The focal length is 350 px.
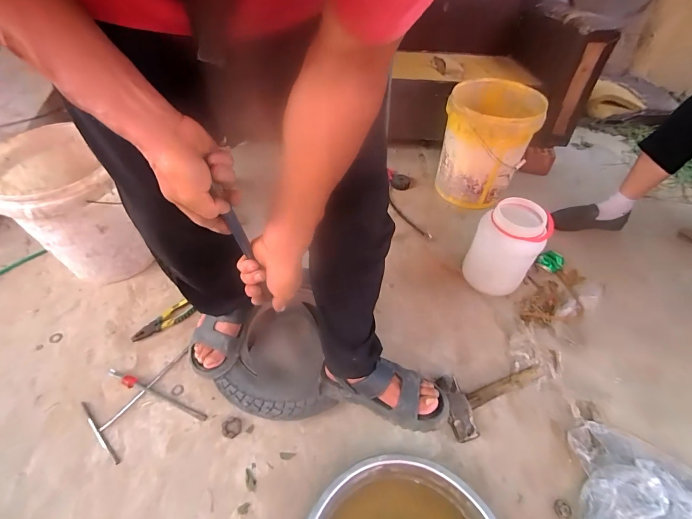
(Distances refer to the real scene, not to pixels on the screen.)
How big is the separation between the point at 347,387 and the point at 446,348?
36.8 centimetres

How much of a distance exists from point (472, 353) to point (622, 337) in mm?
538

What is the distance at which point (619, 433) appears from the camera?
83.6 centimetres

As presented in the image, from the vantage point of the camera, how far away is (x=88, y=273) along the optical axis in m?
1.021

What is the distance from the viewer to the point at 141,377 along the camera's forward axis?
885mm

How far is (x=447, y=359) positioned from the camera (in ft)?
3.103

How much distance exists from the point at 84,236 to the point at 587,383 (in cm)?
141.0

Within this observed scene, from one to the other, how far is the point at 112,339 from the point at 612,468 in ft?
4.225

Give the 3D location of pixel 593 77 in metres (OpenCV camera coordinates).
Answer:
(1.002, -0.734, 1.408)

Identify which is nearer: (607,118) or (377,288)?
(377,288)

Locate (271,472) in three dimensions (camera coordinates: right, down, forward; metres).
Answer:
(-0.165, 0.470, 0.769)

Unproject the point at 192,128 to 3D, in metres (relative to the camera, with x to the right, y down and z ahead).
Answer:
(-0.164, -0.139, 0.370)

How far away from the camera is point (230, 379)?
2.588 ft

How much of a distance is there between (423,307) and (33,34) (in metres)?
0.968

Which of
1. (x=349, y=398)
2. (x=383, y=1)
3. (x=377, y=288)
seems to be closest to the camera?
(x=383, y=1)

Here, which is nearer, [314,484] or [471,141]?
[314,484]

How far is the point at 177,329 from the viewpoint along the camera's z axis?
0.961 m

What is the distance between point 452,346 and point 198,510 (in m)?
0.711

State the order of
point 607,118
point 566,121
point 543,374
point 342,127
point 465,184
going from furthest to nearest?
point 607,118 > point 566,121 > point 465,184 > point 543,374 > point 342,127

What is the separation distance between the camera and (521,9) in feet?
5.289

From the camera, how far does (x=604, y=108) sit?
77.49 inches

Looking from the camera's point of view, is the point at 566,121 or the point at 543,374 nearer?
the point at 543,374

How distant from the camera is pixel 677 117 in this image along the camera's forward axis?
1053 millimetres
